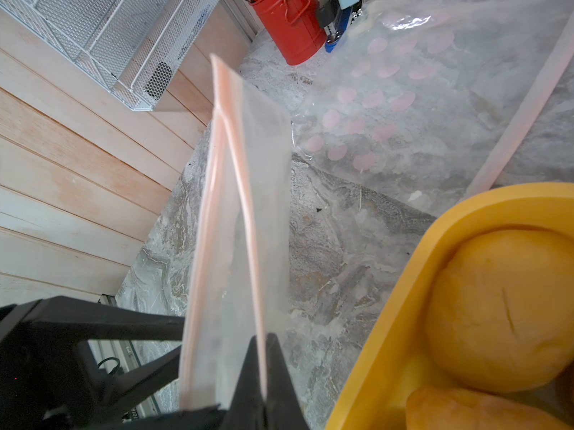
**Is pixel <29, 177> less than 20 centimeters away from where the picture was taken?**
no

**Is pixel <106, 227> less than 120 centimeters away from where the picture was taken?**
yes

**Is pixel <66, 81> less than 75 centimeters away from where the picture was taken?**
yes

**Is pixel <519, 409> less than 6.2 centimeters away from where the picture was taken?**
no

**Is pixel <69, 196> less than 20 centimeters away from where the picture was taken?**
no

